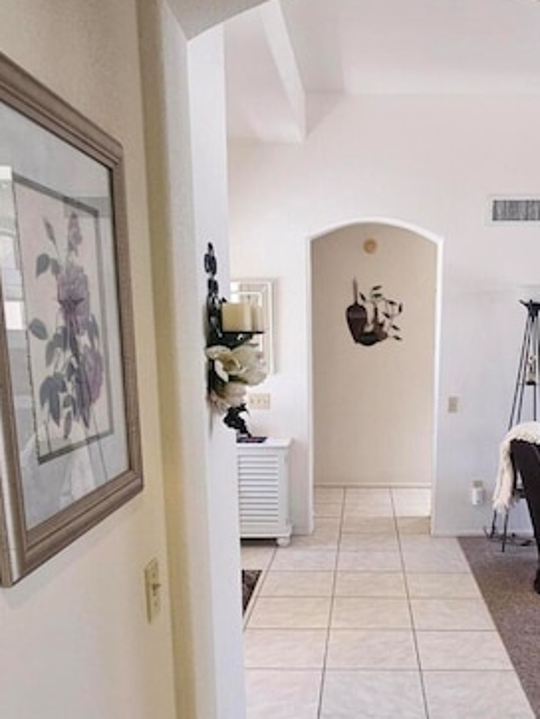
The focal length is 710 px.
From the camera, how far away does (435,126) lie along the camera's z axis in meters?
5.18

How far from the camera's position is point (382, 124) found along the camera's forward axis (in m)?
5.24

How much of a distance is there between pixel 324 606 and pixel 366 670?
33.2 inches

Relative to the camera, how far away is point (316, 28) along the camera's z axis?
13.1ft

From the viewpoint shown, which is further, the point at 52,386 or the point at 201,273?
the point at 201,273

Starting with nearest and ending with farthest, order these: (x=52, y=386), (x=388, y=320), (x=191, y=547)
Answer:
(x=52, y=386)
(x=191, y=547)
(x=388, y=320)

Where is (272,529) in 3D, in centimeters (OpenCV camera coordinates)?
(4, 129, 521)

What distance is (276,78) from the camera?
4.06 meters

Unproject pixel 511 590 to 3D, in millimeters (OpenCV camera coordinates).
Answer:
(1523, 1459, 4127)

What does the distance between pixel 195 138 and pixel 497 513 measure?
3.93m

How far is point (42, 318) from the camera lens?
1124 millimetres

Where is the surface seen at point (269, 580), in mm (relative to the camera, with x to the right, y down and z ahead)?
(2, 1471, 4529)

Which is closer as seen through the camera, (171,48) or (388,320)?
(171,48)

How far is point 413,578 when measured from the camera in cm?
443

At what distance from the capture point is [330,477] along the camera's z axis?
7167mm

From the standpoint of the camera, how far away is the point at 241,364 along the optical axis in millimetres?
2191

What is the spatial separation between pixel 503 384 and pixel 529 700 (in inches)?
110

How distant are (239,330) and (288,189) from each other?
330cm

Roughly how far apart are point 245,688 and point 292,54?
329 centimetres

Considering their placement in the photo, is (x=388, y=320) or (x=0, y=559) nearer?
(x=0, y=559)

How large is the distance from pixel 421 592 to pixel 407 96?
11.1 feet

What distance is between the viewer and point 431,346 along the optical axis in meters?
6.99

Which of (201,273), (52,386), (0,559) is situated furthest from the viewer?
(201,273)
